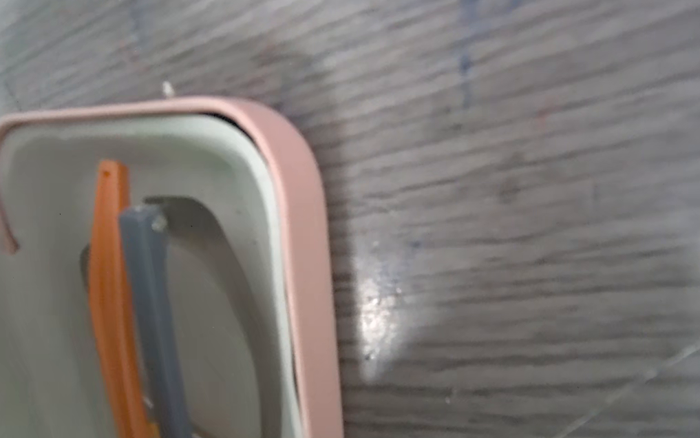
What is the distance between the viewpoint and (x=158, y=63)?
0.283 ft

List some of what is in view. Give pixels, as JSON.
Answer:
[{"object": "glasses", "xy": [120, 332]}]

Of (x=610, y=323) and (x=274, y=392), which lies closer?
(x=610, y=323)

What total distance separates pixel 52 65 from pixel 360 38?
6.8cm

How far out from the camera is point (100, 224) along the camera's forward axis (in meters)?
0.085

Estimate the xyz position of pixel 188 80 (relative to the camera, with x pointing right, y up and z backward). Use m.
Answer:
(-0.029, 0.023, -0.085)

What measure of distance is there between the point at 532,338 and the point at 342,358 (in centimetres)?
3.6

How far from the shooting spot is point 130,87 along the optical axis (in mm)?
90

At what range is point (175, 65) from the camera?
0.278 ft

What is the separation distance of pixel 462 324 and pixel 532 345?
0.011 m

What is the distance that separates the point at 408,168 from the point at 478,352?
32 mm

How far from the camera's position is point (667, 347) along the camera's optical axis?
0.219 ft

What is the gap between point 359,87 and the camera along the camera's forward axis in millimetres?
73

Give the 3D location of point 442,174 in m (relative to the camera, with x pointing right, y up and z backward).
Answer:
(0.014, 0.006, -0.072)

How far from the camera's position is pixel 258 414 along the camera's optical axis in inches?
3.78

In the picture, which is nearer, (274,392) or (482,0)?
(482,0)

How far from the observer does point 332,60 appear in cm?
7.4
